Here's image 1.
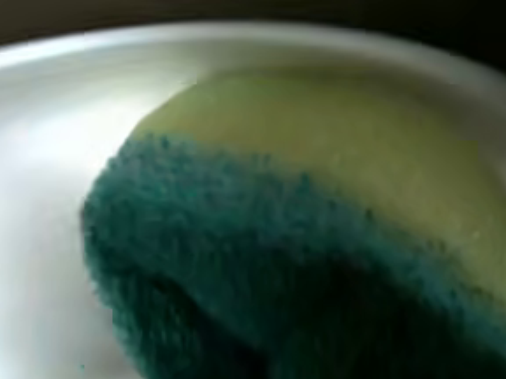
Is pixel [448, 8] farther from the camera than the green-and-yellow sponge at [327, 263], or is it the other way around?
pixel [448, 8]

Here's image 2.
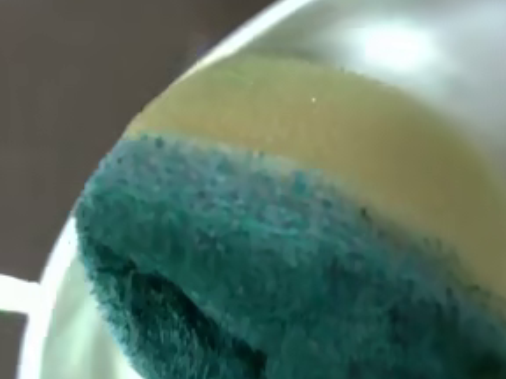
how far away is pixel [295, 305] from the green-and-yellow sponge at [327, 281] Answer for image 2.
0.5cm

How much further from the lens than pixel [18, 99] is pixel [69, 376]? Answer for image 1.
2.5cm

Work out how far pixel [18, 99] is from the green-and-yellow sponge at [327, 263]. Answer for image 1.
4.6cm

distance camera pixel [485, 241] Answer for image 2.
6.9cm

